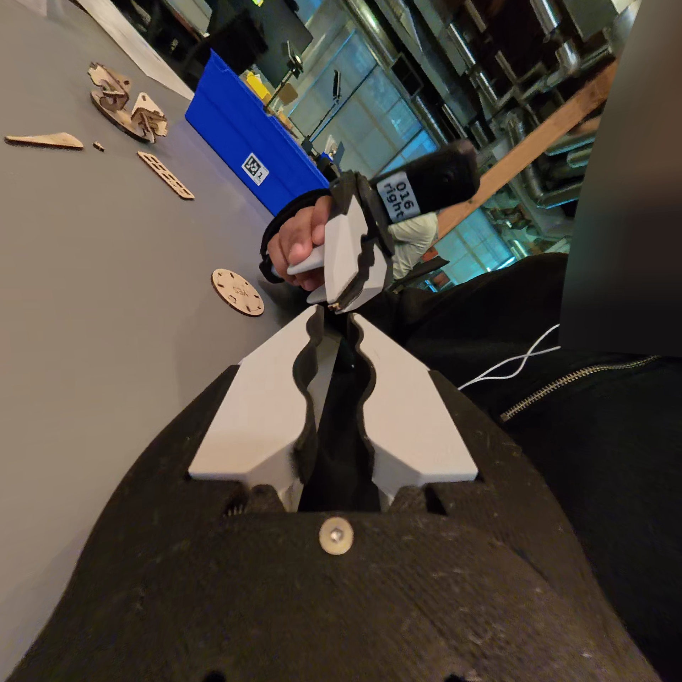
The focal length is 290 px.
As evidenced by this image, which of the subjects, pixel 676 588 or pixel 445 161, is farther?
pixel 445 161

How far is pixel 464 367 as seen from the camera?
11.04 inches

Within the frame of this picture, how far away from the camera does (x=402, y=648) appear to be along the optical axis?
39mm

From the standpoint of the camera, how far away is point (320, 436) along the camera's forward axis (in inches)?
9.05

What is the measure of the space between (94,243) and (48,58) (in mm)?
248

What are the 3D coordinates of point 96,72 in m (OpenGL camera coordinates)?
(-0.217, 0.238, -0.254)

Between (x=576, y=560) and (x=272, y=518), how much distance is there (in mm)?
55

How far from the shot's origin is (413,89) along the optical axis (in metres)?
4.927

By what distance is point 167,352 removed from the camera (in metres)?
0.160

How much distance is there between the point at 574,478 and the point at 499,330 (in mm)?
156

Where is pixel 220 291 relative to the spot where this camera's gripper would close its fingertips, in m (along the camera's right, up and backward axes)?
(-0.098, 0.026, -0.081)

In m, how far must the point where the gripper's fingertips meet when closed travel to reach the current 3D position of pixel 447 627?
0.126

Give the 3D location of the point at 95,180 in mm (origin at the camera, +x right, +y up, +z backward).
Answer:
(-175, 114, -204)

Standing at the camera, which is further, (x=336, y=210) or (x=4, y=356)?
(x=336, y=210)

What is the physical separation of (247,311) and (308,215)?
0.094 metres

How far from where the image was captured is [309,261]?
193 millimetres

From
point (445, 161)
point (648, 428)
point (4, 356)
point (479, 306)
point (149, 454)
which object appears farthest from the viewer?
point (479, 306)

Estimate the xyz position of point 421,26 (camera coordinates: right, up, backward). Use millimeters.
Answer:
(1092, 4269, -3883)

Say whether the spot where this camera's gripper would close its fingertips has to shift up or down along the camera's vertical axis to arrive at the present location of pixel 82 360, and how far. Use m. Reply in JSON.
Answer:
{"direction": "down", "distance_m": 0.023}

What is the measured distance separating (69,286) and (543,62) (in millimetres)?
4478

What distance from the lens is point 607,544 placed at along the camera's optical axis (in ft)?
0.496

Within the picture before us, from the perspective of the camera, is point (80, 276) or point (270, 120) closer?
point (80, 276)

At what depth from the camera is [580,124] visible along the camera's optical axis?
7.759 feet

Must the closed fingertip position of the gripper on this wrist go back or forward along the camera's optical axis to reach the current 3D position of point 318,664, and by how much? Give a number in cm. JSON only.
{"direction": "back", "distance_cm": 11.5}

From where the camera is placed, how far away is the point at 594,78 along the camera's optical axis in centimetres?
220.8

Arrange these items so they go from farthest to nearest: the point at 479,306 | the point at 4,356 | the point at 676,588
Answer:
the point at 479,306
the point at 676,588
the point at 4,356

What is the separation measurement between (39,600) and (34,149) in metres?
0.241
